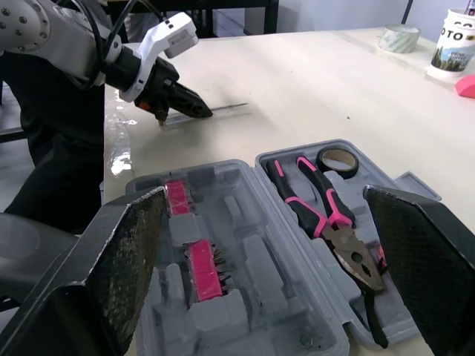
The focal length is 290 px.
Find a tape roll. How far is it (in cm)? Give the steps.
Location: (399, 38)
Endpoints: (383, 33), (416, 43)
Apparent span = √((416 − 383)² + (43 − 33)²) = 34 px
Physical span ≈ 7.2 cm
Depth = focal length × physical span / apparent span = 290 × 7.2 / 34 = 61.4 cm
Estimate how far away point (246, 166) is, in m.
0.290
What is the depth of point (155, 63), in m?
0.340
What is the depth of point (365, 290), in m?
0.200
